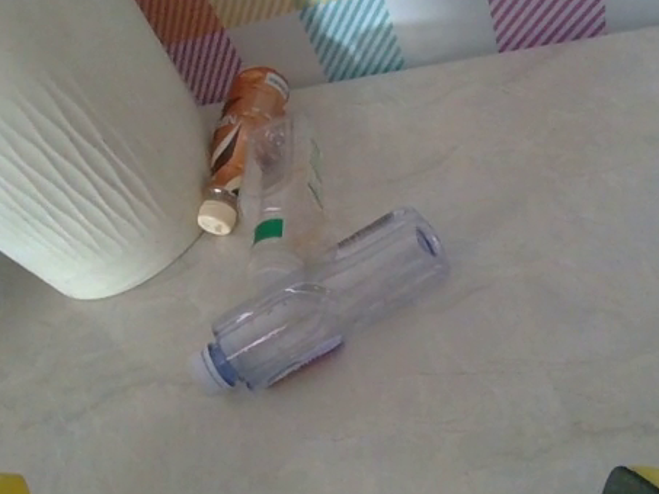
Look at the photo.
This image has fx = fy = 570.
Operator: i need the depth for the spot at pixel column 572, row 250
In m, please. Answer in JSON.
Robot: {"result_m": 0.365}
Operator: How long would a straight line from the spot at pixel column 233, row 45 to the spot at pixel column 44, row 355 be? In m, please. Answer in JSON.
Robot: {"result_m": 0.367}
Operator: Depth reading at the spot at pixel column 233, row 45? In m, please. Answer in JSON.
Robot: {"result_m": 0.616}
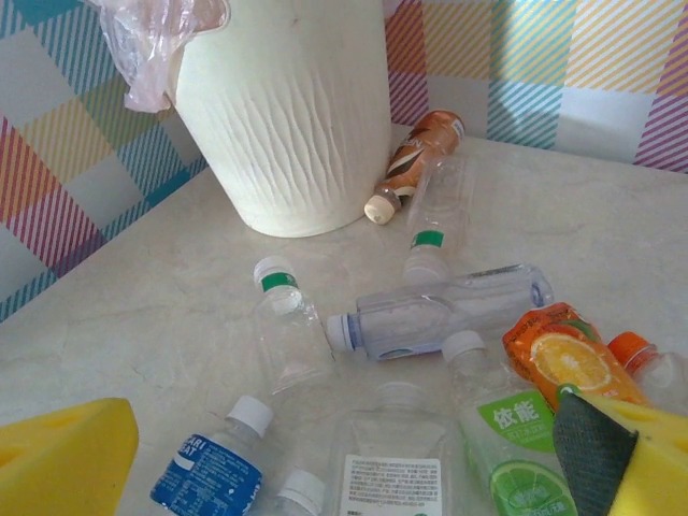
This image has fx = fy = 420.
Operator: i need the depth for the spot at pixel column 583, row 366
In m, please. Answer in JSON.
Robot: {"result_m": 0.269}
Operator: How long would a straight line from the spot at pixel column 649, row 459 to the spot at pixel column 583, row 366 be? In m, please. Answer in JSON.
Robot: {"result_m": 0.234}
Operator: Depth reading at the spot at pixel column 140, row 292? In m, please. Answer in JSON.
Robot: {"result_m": 0.504}
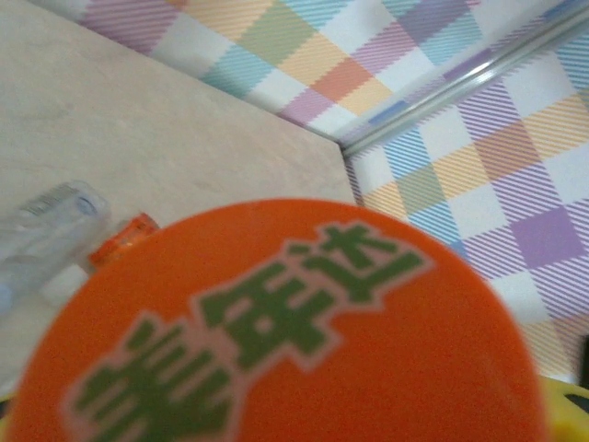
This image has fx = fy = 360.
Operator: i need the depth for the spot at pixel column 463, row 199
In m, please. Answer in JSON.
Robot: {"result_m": 0.718}
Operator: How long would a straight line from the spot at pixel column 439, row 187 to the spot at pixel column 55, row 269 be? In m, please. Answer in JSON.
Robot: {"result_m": 0.692}
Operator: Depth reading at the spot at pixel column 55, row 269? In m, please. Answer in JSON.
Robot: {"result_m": 0.275}
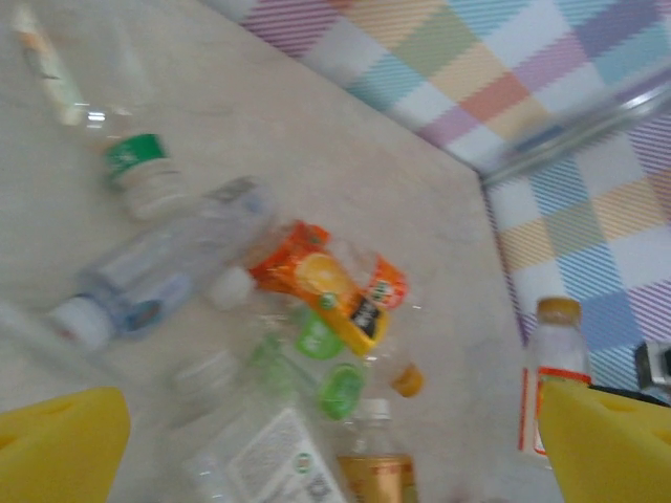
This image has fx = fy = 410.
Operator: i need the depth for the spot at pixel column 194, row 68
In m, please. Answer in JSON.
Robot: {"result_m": 0.395}
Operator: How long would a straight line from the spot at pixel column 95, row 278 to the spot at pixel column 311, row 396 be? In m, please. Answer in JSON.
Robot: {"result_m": 0.164}
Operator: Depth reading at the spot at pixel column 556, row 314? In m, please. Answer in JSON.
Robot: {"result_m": 0.394}
